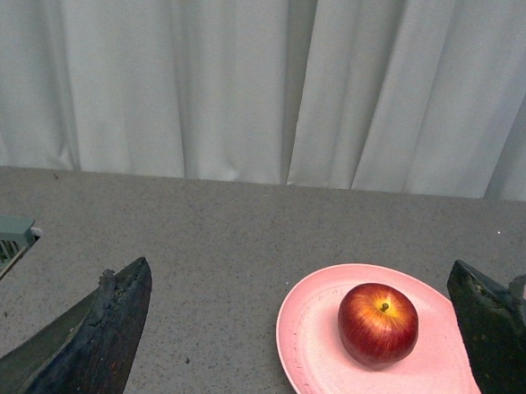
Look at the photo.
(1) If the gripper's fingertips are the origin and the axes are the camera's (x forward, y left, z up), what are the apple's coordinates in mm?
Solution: (246, -100, -88)
